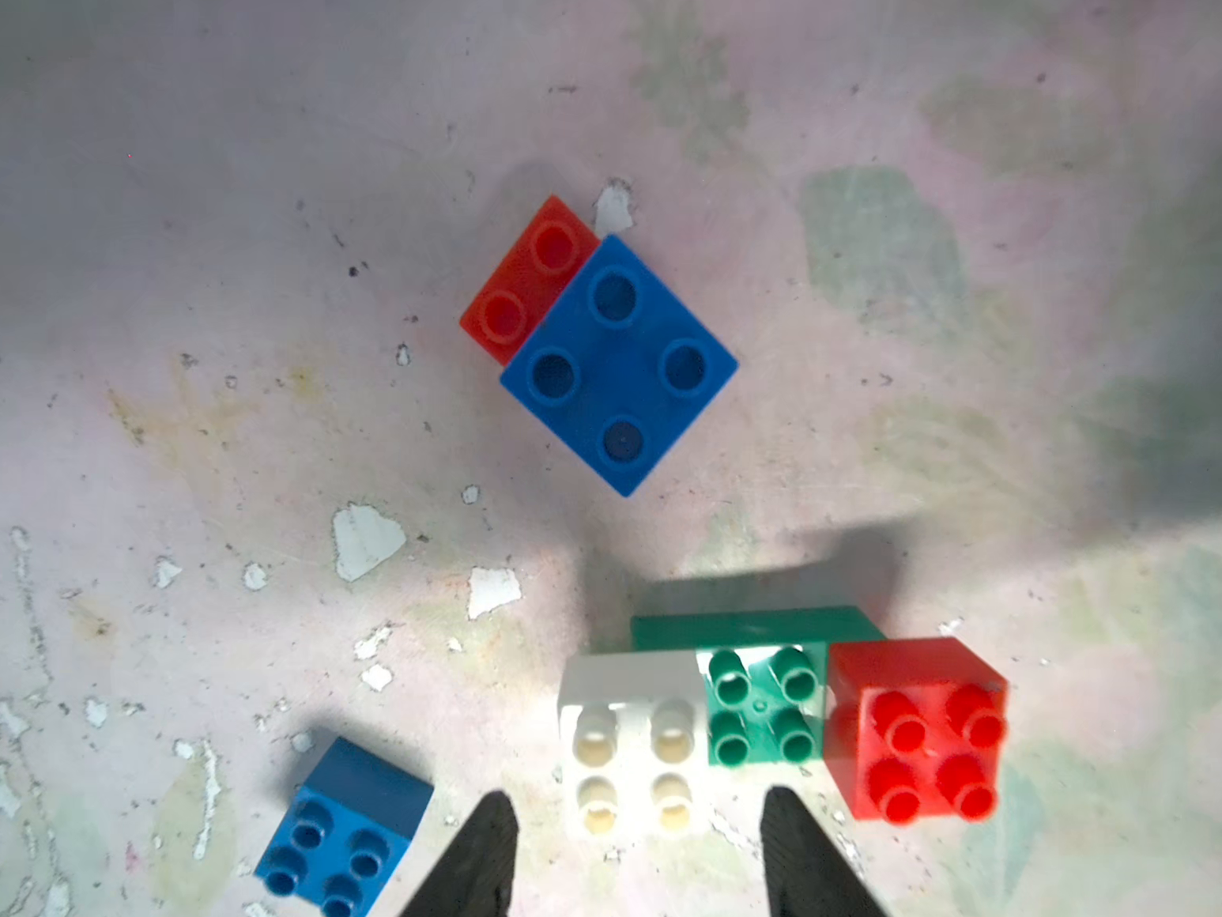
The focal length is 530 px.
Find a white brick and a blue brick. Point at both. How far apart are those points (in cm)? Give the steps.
White brick: at (635, 696), depth ≈ 11.1 cm
Blue brick: at (619, 370), depth ≈ 9.4 cm
Difference in the image plane ≈ 6.0 cm
Depth difference = 11.1 − 9.4 = 1.7 cm
Straight-line distance = √(difference in the image plane² + depth difference²) = √(6.0² + 1.7²) = 6.2 cm
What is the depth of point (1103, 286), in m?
0.13
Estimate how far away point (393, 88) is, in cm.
11.7
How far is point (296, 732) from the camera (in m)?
0.15
